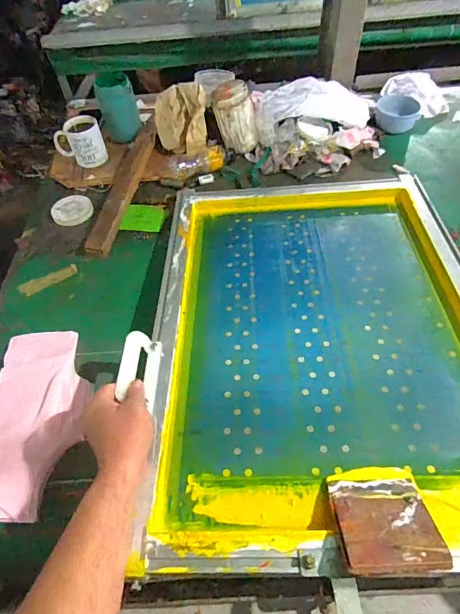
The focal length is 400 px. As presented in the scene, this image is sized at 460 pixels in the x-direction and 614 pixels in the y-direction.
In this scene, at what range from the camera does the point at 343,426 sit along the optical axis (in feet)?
1.804

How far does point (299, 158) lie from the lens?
1.000m

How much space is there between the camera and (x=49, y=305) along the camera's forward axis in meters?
0.797

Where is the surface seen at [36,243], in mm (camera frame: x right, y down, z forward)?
(-435, -142, 908)

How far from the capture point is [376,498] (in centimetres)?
46.1

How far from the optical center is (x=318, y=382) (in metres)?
0.598

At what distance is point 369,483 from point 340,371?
0.546 feet

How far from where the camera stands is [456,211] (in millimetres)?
892

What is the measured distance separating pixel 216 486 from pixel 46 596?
0.705 feet

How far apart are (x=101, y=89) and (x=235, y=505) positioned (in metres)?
1.003

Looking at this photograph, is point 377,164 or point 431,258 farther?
point 377,164

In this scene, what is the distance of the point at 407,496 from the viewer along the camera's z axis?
18.24 inches

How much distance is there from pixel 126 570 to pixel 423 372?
469 millimetres

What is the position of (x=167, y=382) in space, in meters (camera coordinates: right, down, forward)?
(-0.092, 0.110, 0.593)

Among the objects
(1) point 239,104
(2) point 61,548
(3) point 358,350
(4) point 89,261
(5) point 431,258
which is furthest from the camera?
(1) point 239,104

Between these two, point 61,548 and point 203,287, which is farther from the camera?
point 203,287

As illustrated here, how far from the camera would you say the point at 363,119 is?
1.081 m

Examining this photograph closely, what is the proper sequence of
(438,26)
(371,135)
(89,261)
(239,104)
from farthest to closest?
1. (438,26)
2. (371,135)
3. (239,104)
4. (89,261)

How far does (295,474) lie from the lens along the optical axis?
511 millimetres

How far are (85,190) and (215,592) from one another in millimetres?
903

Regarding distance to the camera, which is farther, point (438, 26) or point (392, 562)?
point (438, 26)

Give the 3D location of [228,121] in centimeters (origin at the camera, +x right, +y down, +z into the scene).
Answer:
(-0.3, -45.9, 99.8)

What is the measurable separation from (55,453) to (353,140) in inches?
38.58
